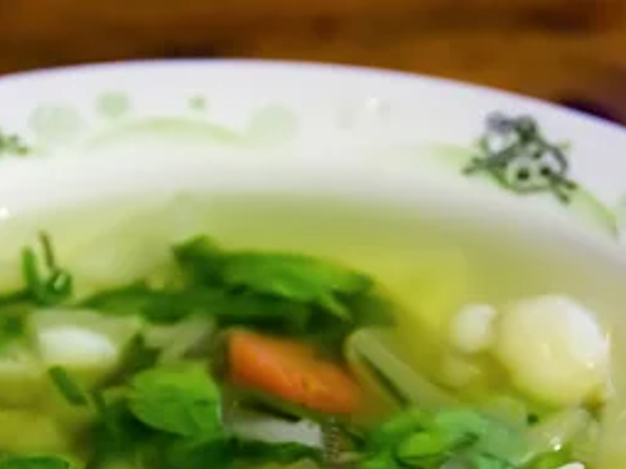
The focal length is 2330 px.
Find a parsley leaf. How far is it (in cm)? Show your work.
Pixel: (273, 276)
Edge pixels: (173, 254), (364, 293)
Apparent size = sqrt((364 - 173)^2 + (293 - 254)^2) = 195 px
Actual size: about 3.4 cm
Distance = focal length * actual size / apparent size = 2330 * 3.4 / 195 = 40.6 cm
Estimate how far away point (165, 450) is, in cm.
36.8
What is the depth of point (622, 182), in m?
0.394
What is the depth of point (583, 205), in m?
0.395
